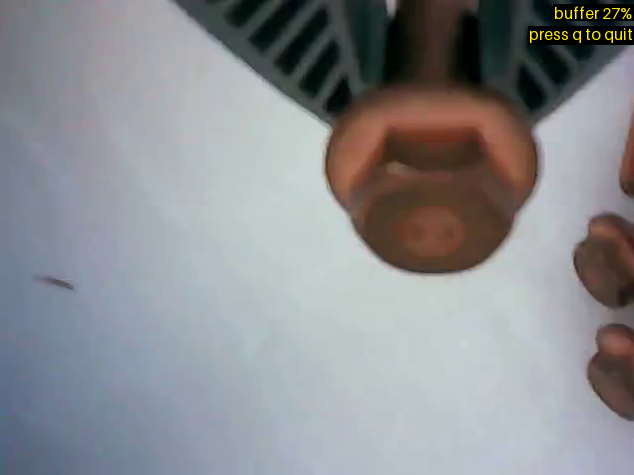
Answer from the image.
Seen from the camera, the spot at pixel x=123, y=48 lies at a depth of 204 mm.
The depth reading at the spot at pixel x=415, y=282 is 238 mm.
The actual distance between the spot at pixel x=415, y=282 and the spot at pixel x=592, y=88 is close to 121 mm.
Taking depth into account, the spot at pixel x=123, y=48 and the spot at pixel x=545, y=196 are 210 mm apart.
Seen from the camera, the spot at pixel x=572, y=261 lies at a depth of 229 mm.
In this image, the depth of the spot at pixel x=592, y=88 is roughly 199 mm.
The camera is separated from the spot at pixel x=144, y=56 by 204 mm.
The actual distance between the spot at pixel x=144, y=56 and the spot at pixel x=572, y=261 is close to 230 mm.
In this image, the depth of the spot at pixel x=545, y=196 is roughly 218 mm.
